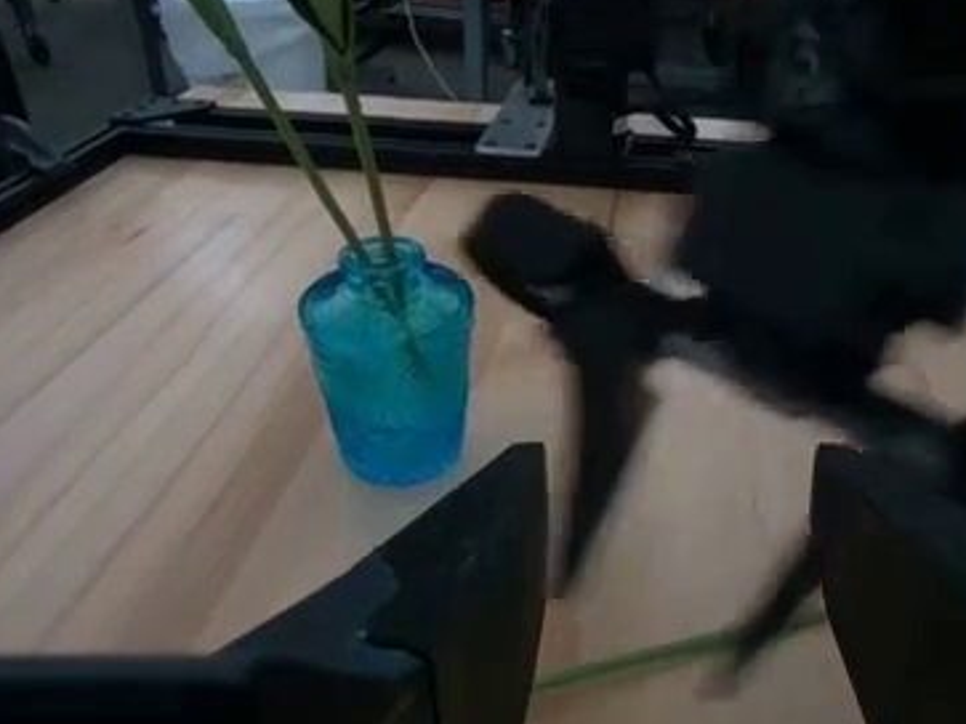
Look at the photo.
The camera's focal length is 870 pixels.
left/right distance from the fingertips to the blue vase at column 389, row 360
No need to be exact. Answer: Left: 10 cm.
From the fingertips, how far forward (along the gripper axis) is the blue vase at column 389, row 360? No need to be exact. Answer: Approx. 21 cm.
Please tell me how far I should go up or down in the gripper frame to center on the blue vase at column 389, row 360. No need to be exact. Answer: Down: 6 cm.
